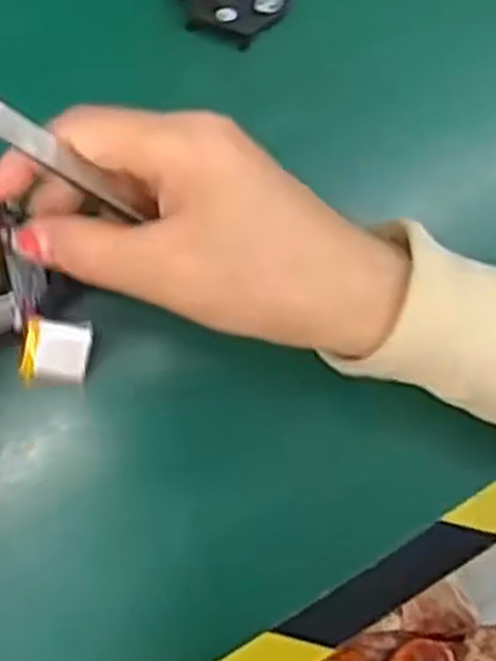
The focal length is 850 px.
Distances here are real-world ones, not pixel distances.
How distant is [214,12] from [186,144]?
0.413 ft

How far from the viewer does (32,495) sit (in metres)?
0.361

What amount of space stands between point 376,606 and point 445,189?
0.327 m

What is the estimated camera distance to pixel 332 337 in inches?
10.19

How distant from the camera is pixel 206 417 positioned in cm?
37.9

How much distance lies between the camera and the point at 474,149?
56.7cm

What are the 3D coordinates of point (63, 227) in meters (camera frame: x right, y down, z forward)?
(-0.058, -0.033, 0.262)

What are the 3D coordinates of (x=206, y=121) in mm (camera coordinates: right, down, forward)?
(-12, -63, 248)

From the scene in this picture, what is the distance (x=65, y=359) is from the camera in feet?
0.948

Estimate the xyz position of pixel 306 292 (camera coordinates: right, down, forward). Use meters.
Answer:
(0.016, -0.012, 0.252)

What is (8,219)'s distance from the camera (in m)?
0.273

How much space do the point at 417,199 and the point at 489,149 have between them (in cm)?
5.8

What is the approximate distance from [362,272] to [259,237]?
0.033 meters

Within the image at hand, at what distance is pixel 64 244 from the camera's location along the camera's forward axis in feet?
0.861

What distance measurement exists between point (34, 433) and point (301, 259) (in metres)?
0.168

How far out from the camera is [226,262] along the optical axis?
9.77 inches

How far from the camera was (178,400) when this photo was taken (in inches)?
14.85
